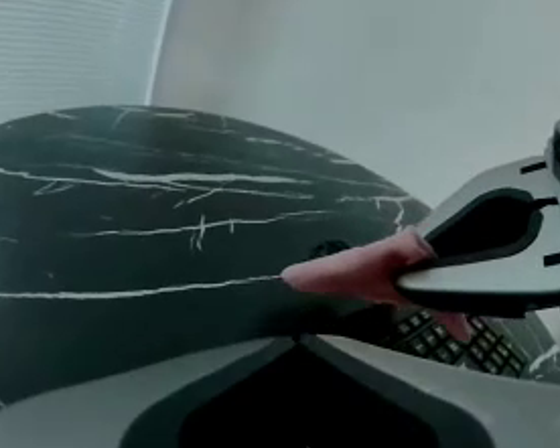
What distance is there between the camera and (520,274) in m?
0.124

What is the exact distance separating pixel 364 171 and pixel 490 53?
1.534ft

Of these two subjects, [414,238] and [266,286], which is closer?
[414,238]

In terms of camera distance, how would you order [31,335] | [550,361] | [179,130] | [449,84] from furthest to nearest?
[449,84]
[179,130]
[550,361]
[31,335]

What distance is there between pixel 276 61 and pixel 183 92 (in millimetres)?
416

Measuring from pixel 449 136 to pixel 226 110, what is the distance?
34.86 inches

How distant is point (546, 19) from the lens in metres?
0.475

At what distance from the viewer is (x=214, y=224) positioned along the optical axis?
0.319 meters

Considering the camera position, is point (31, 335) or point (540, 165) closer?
point (540, 165)

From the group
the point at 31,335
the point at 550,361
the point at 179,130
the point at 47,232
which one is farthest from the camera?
the point at 179,130

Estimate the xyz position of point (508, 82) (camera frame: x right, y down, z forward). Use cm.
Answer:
(56.1, -33.5, 58.4)

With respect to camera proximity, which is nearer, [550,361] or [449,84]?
[550,361]

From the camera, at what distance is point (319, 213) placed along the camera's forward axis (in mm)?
407

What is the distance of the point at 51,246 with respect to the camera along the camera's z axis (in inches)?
8.71

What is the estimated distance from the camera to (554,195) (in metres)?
0.127

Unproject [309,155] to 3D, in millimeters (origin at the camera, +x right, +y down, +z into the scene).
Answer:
(56, -132, 574)

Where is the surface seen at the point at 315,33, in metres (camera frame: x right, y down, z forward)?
(0.112, -0.626, 0.881)

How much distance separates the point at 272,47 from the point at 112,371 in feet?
3.636

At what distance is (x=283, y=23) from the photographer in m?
0.946

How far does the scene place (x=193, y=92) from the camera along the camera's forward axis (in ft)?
3.864

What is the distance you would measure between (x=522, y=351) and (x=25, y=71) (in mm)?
1310

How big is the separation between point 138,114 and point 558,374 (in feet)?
2.332

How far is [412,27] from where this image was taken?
0.689 meters
